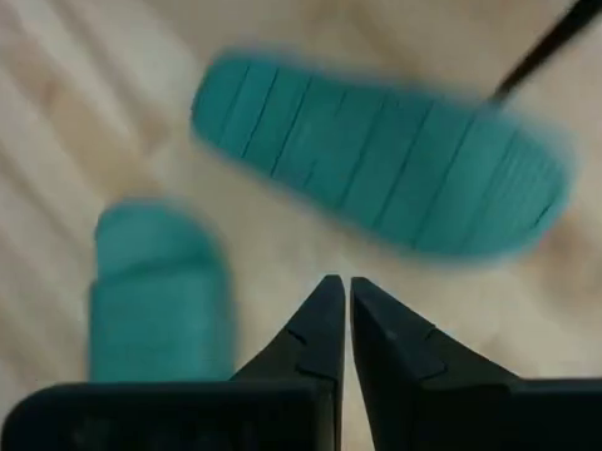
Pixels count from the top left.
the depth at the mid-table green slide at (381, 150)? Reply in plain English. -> Somewhere near 25.6 cm.
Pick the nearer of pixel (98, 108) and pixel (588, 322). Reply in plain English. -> Pixel (588, 322), I think.
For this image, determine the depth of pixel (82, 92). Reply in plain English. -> About 36.3 cm from the camera.
